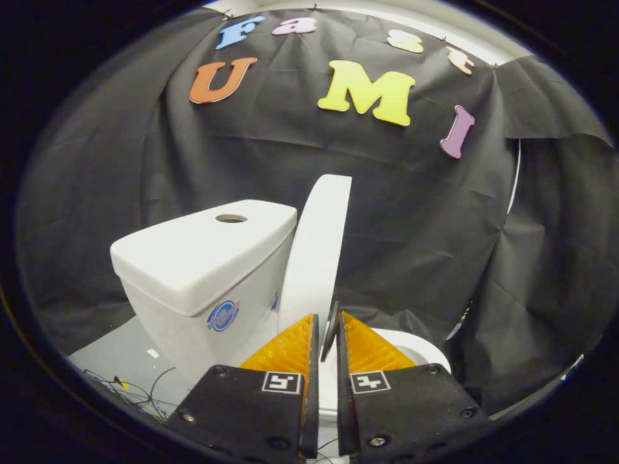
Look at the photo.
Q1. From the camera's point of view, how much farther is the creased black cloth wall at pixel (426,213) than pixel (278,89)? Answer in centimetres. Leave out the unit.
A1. 20.3

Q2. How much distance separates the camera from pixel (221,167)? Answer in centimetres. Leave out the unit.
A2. 85.4

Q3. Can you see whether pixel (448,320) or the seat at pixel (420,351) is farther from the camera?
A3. pixel (448,320)

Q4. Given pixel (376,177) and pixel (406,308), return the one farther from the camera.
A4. pixel (406,308)

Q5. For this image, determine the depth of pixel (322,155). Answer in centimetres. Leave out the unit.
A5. 82.6

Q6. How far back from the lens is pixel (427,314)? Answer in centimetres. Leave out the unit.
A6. 103.2

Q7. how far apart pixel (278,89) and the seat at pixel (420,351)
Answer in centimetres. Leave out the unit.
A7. 122.3

